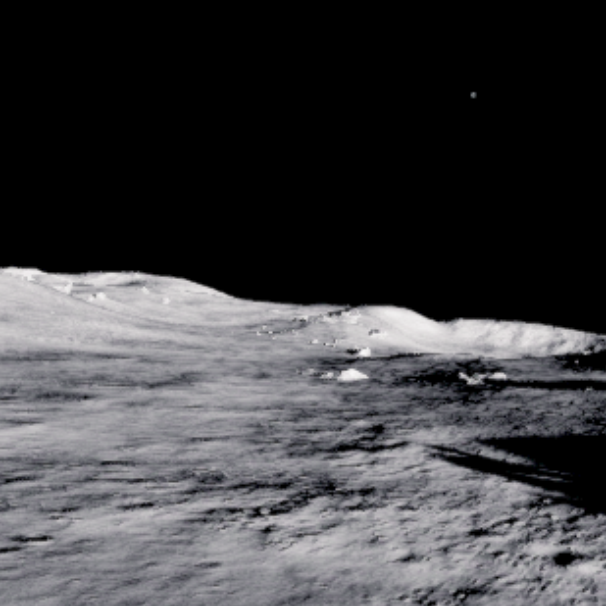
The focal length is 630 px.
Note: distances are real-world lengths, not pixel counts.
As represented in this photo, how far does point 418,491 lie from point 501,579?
29.4ft

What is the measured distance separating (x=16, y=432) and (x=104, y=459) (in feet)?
19.3

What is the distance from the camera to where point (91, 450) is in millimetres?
28410

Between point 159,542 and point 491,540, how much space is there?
397 inches

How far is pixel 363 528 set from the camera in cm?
2049

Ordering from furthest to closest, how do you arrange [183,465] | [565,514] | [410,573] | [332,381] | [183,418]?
[332,381] → [183,418] → [183,465] → [565,514] → [410,573]

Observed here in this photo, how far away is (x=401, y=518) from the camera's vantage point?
21.8 m

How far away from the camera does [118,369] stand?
60.0m

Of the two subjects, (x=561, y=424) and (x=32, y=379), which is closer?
(x=561, y=424)

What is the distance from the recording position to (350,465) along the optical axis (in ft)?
96.6

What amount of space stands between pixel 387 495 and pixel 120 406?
67.3ft

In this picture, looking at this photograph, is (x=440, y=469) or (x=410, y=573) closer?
(x=410, y=573)

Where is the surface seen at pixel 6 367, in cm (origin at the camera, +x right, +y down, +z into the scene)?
(-2146, 500, 5315)

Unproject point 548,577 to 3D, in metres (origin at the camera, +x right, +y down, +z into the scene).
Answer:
(7.00, 7.85, 16.87)

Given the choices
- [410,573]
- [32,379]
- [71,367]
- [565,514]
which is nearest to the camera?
[410,573]

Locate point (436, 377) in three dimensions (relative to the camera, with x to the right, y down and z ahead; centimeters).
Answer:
(1664, 932, 7456)

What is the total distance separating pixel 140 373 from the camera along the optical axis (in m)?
58.7

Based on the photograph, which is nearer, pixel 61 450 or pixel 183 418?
pixel 61 450

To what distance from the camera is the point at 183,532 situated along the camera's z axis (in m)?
19.1

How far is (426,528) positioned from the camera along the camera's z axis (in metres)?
20.8

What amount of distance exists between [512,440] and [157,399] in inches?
924

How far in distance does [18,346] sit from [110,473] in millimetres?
49836

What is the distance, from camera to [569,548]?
19.3 meters
